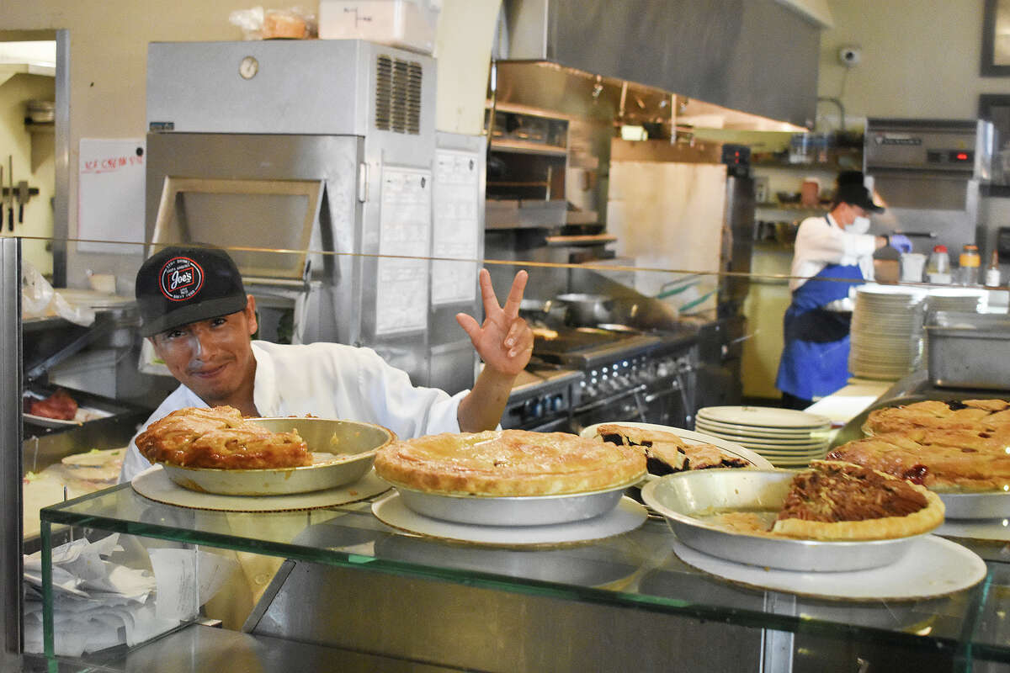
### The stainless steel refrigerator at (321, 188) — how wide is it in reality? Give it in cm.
78.4 cm

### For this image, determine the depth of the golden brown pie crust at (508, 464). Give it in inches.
67.9 in

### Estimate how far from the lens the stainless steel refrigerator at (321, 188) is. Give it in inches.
173.6 in

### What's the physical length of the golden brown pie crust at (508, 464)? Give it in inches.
11.2 in

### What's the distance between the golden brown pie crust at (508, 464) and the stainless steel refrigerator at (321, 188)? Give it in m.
2.783 m

